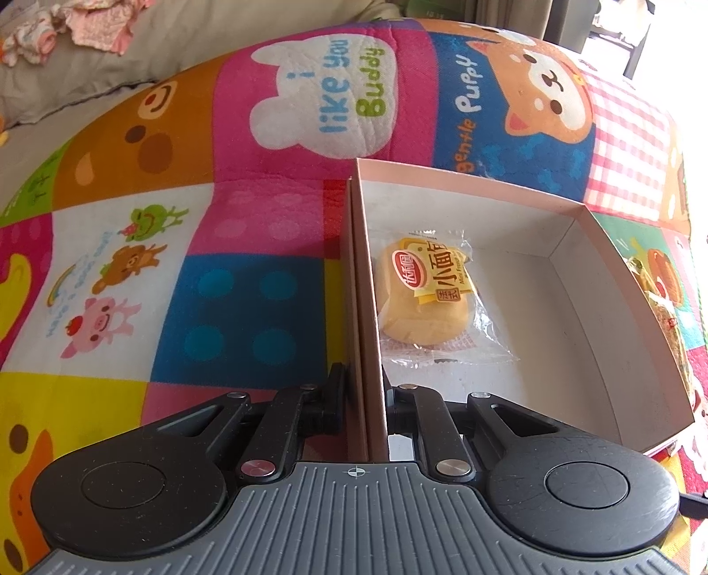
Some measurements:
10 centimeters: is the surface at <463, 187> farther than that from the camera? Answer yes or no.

Yes

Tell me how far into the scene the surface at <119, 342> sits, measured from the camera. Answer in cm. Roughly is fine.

Maybe 17 centimeters.

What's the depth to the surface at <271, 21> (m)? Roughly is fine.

I'd say 0.59 meters.

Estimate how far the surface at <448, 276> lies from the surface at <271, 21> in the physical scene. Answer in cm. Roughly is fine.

roughly 82 centimeters

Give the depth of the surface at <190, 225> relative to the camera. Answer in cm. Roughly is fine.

Depth: 24 centimeters.

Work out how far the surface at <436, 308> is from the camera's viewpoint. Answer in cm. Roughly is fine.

About 17 centimeters.

